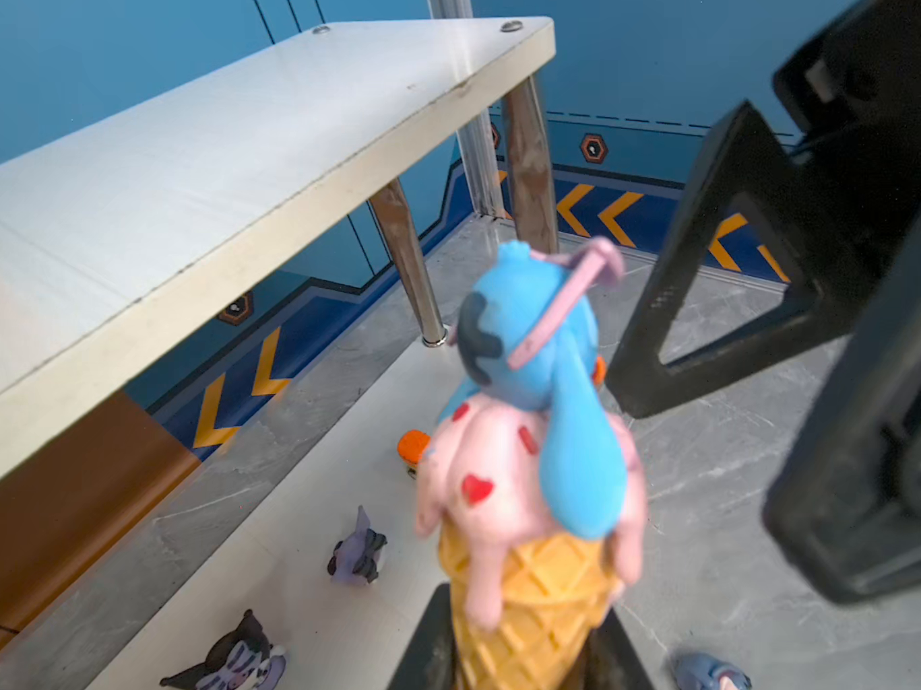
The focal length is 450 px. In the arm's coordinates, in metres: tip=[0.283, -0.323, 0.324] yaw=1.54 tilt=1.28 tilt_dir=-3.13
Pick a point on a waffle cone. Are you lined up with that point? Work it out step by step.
Waffle cone: pixel (519, 672)
Spot straight below the gripper: (522, 604)
Offset right in the image: about 0.004 m
Offset up in the image: about -0.017 m
Image right, in the arm's axes = (cos(yaw), sin(yaw)) = (cos(1.54), sin(1.54)) = (0.031, 1.000)
Image up, in the arm's axes = (-sin(yaw), cos(yaw)) = (-1.000, 0.031)
Move = offset right * image right + offset up * image up = 0.004 * (0.031, 1.000) + (-0.017) * (-1.000, 0.031) = (0.017, 0.003) m
New position = tip + move = (0.283, -0.323) + (0.017, 0.003) = (0.300, -0.320) m
Length of the move = sqrt(0.017^2 + 0.003^2) = 0.017 m
Lined up (within 0.02 m)? 0.017 < 0.02, so yes
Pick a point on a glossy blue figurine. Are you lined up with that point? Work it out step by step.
Glossy blue figurine: pixel (528, 324)
Spot straight below the gripper: (522, 604)
Offset right in the image: about 0.010 m
Offset up in the image: about 0.015 m
Image right, in the arm's axes = (cos(yaw), sin(yaw)) = (cos(1.54), sin(1.54)) = (0.031, 1.000)
Image up, in the arm's axes = (-sin(yaw), cos(yaw)) = (-1.000, 0.031)
Move = offset right * image right + offset up * image up = 0.010 * (0.031, 1.000) + 0.015 * (-1.000, 0.031) = (-0.015, 0.010) m
New position = tip + move = (0.283, -0.323) + (-0.015, 0.010) = (0.268, -0.313) m
Length of the move = sqrt((-0.015)^2 + 0.010^2) = 0.018 m
Lined up (within 0.02 m)? 0.018 < 0.02, so yes
